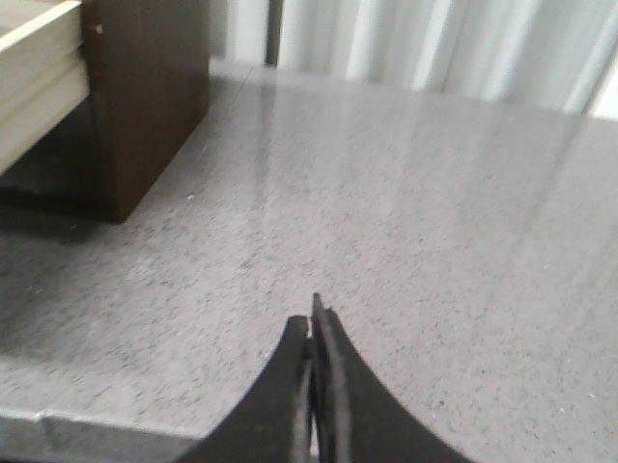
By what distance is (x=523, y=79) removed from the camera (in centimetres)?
76.3

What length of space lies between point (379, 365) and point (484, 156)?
0.387 meters

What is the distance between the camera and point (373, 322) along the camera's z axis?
1.143ft

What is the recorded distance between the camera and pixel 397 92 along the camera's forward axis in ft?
2.537

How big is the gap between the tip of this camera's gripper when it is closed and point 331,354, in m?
0.027

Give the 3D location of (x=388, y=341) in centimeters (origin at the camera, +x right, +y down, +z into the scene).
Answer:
(5.8, 8.5, 33.4)

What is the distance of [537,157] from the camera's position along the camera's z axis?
2.063 feet

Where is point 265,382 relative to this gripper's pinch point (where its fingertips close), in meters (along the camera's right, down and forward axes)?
(-0.010, -0.004, -0.034)

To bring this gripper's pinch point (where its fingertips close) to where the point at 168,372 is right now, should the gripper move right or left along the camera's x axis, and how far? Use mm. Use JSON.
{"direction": "left", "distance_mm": 87}

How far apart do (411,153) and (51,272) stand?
1.367 feet

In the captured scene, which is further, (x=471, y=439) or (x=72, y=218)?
(x=72, y=218)

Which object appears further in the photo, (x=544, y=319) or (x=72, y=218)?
(x=72, y=218)

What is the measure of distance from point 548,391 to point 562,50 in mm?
600

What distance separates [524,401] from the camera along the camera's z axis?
308 millimetres

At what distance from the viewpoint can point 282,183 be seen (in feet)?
1.620

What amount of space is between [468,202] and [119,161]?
34.9cm

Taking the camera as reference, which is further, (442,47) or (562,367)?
(442,47)

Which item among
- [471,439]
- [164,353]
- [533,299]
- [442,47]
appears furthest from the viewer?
[442,47]

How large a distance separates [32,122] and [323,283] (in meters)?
0.225

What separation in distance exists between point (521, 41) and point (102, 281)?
0.686 m

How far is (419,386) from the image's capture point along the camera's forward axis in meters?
0.307

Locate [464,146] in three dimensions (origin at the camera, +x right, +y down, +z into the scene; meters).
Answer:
(0.210, -0.098, 0.632)

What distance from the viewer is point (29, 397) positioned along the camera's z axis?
27.0 centimetres

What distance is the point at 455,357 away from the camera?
0.331 metres

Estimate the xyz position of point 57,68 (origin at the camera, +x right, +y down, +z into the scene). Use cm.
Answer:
(-15.3, -9.4, 29.6)

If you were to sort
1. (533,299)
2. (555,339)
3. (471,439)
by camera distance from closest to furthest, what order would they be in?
(471,439), (555,339), (533,299)

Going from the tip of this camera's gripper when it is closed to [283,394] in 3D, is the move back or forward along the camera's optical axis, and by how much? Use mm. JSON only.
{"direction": "back", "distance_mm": 38}
